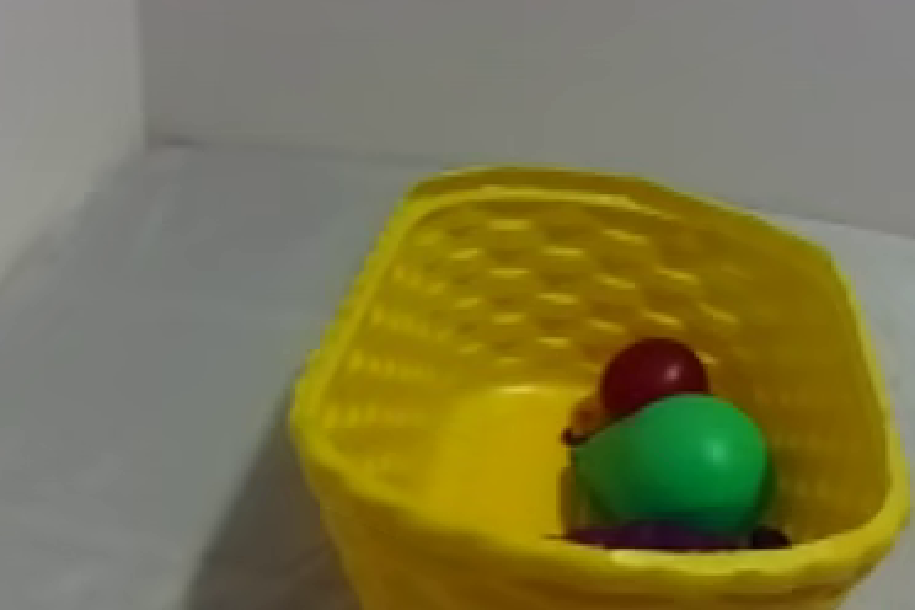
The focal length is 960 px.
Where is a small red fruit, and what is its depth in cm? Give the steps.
Location: (657, 357)
Edges: (602, 387), (698, 359)
Apparent size = sqrt((698 - 602)^2 + (387 - 359)^2) = 100 px
Real size: about 4.4 cm
Depth = focal length * real size / apparent size = 960 * 4.4 / 100 = 42.2 cm
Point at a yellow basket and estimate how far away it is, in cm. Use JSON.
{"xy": [537, 264], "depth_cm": 41.6}
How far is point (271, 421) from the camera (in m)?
0.426
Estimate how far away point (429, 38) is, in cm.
59.7
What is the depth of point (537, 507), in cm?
39.0
